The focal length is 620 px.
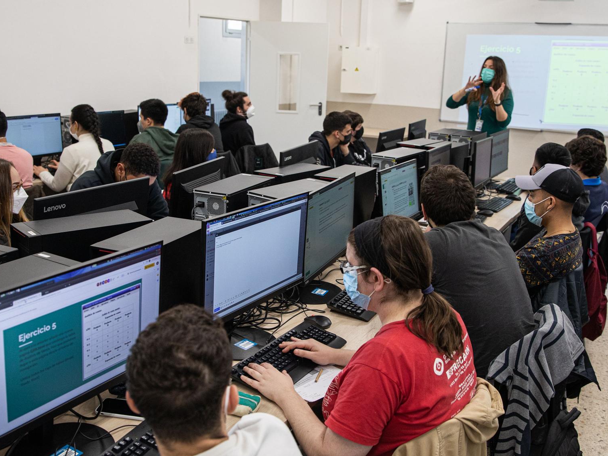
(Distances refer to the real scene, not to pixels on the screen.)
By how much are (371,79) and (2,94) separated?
4.66m

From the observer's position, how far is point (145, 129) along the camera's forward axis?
4733 mm

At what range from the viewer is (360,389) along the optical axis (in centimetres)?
148

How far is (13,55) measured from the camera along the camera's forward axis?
4.95 metres

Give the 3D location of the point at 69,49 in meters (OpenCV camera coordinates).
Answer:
(-2.07, -1.58, 5.39)

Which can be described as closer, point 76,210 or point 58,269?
point 58,269

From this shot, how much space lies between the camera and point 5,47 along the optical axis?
489cm

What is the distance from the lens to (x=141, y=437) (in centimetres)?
144

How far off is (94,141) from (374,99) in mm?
4632

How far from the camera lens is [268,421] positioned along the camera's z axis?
1105 mm

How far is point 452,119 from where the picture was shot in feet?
25.6

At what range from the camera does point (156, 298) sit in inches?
63.2

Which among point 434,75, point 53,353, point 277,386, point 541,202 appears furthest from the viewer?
point 434,75

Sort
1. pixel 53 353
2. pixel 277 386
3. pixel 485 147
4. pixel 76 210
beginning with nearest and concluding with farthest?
1. pixel 53 353
2. pixel 277 386
3. pixel 76 210
4. pixel 485 147

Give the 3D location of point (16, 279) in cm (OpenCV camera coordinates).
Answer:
(-67, 12, 141)

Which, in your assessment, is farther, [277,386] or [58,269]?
[277,386]

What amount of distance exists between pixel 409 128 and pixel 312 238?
9.88ft

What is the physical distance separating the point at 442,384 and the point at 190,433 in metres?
0.76

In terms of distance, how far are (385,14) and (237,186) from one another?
609cm

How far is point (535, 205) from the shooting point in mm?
2921

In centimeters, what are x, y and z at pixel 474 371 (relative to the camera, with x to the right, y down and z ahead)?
(48, 40, 175)

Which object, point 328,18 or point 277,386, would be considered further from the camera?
point 328,18

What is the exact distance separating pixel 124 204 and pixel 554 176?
6.12ft
